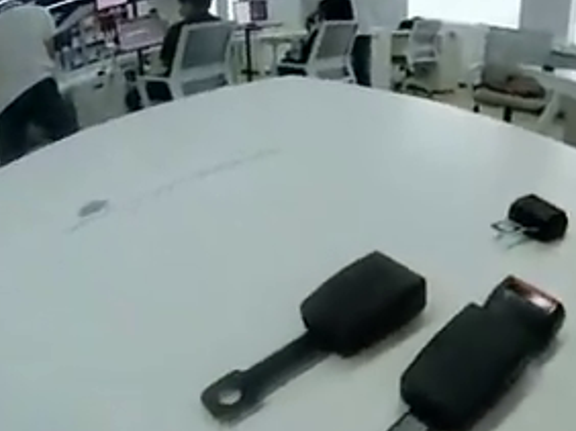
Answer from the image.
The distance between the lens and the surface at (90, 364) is 248 mm.
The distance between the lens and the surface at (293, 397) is 221 mm.
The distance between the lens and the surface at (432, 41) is 3675 mm.
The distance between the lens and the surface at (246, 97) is 893 mm.
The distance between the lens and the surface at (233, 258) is 347 mm.
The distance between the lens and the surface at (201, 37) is 1903 mm.
